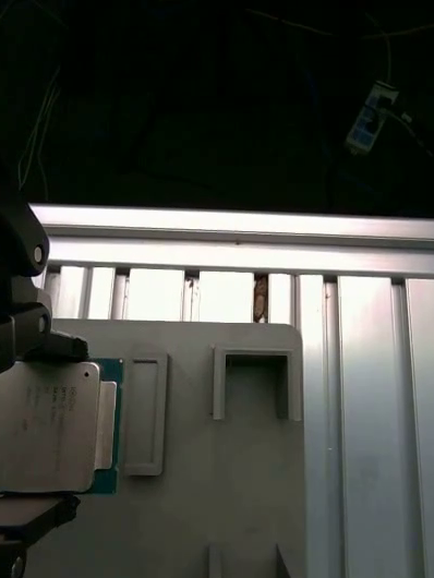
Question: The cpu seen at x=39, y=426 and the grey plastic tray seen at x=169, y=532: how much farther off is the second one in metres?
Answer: Along the optical axis, the grey plastic tray seen at x=169, y=532 is offset behind the cpu seen at x=39, y=426 by 0.069 metres.

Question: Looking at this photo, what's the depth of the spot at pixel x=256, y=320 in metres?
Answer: The range from the camera to the spot at pixel x=256, y=320 is 0.236 metres.

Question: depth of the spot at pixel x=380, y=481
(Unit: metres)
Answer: The spot at pixel x=380, y=481 appears at a camera distance of 0.217 metres.

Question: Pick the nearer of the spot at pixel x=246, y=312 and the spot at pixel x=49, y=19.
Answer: Comparing the spot at pixel x=246, y=312 with the spot at pixel x=49, y=19, the nearer to the camera is the spot at pixel x=246, y=312.

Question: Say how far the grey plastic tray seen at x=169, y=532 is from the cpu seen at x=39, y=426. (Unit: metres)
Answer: A string stretched from the grey plastic tray seen at x=169, y=532 to the cpu seen at x=39, y=426 would measure 0.105 metres.

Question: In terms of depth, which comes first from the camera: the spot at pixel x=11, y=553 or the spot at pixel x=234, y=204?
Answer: In the depth comparison of the spot at pixel x=11, y=553 and the spot at pixel x=234, y=204, the closer one is the spot at pixel x=11, y=553.

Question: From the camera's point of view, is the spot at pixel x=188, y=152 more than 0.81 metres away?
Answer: Yes.

